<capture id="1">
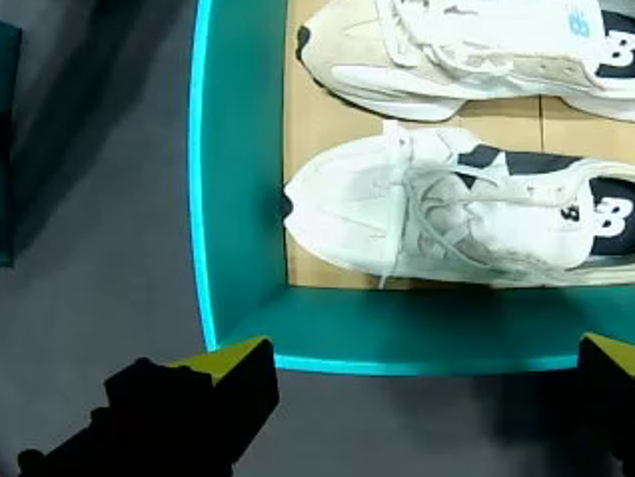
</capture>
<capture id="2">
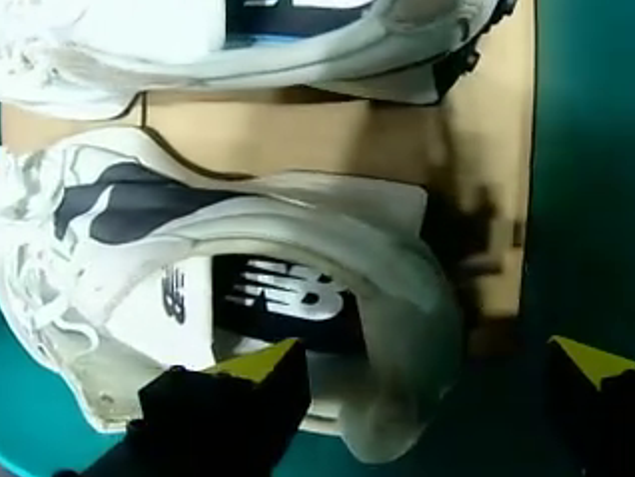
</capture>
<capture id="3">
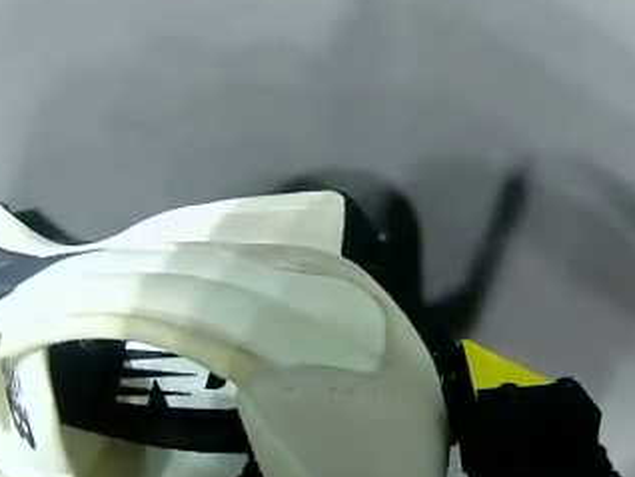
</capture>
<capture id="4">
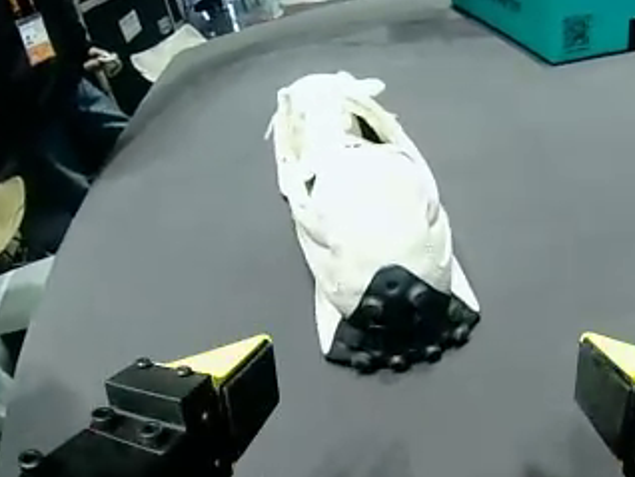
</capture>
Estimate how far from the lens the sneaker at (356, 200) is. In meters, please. 0.170 m
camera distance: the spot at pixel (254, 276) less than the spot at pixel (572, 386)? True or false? False
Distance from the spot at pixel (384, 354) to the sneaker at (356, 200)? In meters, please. 0.090 m
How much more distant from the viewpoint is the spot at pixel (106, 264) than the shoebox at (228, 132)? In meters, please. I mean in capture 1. 0.168 m
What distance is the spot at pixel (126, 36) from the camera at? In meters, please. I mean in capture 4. 2.018 m
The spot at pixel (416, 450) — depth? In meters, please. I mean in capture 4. 0.187 m
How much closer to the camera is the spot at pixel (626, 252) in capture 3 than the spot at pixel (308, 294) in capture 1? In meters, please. 0.154 m
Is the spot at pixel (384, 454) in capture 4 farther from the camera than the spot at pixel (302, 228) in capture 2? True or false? True
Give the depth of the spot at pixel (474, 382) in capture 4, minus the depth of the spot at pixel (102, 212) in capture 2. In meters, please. 0.045 m
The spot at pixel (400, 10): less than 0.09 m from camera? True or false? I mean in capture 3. False
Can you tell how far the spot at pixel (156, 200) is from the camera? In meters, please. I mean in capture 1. 0.387 m
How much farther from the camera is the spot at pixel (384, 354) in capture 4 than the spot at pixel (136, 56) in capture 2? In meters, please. 0.096 m
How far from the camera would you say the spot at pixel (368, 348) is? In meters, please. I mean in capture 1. 0.226 m
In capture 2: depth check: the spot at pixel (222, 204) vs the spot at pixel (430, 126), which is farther The spot at pixel (430, 126)
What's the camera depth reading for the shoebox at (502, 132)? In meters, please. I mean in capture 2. 0.188 m
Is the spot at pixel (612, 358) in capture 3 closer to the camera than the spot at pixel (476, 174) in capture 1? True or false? True
